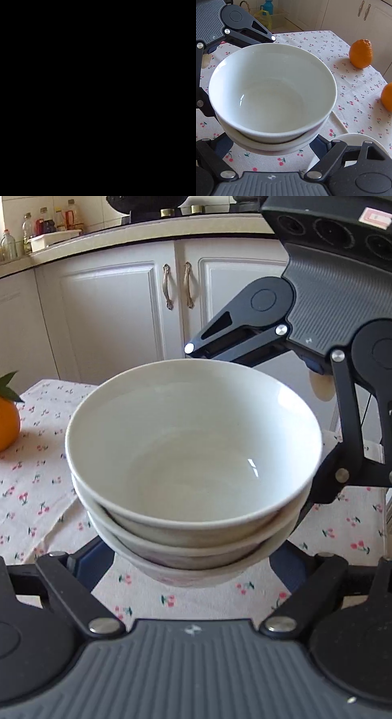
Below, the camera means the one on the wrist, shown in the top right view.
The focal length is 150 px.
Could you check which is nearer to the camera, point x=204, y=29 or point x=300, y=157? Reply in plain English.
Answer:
Between point x=204, y=29 and point x=300, y=157, the one that comes first in depth is point x=204, y=29.
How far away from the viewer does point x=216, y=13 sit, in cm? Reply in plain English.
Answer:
Point x=216, y=13 sits 13.9cm from the camera.
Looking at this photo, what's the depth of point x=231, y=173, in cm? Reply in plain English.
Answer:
Looking through the camera, point x=231, y=173 is about 5.4cm away.
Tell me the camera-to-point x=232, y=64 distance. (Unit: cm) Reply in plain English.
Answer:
The distance between the lens and point x=232, y=64 is 12.6cm.
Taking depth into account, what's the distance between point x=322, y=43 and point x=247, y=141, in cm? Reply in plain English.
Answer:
Point x=247, y=141 lies at a distance from point x=322, y=43 of about 47.4cm.
